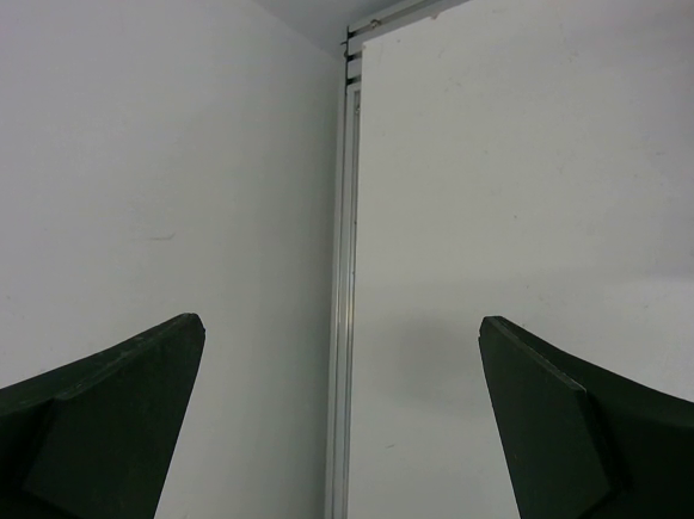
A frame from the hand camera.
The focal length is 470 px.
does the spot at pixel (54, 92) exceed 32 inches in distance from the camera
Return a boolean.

False

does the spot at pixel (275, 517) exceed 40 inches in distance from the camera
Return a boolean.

False

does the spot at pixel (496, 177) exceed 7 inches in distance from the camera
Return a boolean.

True

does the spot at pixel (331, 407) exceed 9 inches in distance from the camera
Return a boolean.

True

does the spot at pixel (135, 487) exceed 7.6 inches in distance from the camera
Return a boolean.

False

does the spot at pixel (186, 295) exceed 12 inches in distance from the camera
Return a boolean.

True

